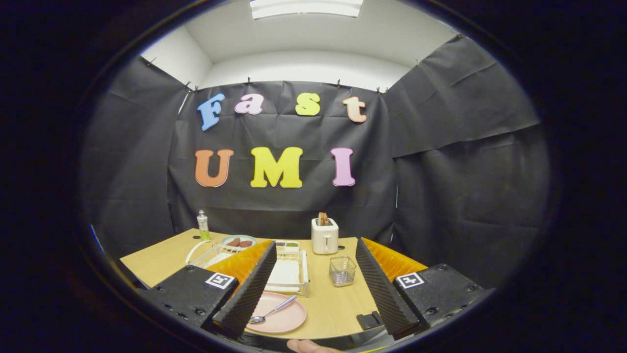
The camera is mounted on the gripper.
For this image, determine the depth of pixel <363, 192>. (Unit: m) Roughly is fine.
1.11 m
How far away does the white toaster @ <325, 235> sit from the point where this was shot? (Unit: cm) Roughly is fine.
70 cm
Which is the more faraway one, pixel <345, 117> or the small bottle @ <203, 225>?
pixel <345, 117>
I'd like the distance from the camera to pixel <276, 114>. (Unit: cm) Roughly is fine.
105 cm
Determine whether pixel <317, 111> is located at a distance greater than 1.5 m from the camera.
no
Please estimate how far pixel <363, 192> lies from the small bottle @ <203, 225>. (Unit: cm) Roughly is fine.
107 cm
